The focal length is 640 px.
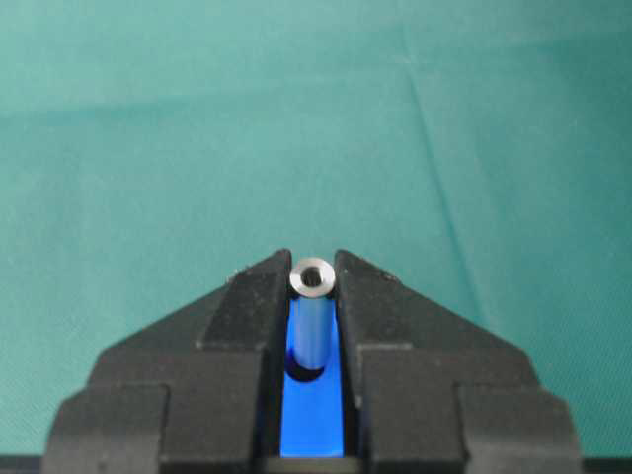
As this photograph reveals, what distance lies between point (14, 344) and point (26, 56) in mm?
152

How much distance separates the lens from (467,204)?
0.280 metres

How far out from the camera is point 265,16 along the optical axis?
0.332 m

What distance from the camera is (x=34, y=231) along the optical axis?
27.6 centimetres

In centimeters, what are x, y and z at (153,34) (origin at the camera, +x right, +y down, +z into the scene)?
(-8.1, -10.8, 32.8)

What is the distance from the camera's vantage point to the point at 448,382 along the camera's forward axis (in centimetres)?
8.6

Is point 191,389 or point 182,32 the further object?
point 182,32

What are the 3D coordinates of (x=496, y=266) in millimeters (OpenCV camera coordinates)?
(76, 8, 266)

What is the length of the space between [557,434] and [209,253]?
20.6 centimetres

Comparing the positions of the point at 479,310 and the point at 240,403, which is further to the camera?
the point at 479,310

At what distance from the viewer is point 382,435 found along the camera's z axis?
8.0cm

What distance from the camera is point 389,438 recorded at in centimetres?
8.0

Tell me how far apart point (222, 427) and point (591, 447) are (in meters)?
0.197

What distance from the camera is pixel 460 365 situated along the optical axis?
91mm

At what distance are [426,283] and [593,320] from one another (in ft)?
0.221

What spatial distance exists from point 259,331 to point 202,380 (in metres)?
0.019

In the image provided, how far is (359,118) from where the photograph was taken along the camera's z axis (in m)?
0.302

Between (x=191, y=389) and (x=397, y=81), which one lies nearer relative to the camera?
(x=191, y=389)

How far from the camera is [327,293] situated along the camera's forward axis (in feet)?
0.457

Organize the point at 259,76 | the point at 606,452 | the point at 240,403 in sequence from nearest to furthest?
1. the point at 240,403
2. the point at 606,452
3. the point at 259,76

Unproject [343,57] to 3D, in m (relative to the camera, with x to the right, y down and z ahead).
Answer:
(0.015, -0.094, 0.319)

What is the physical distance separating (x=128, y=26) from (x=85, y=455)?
296 mm

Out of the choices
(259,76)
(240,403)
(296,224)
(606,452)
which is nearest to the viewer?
(240,403)
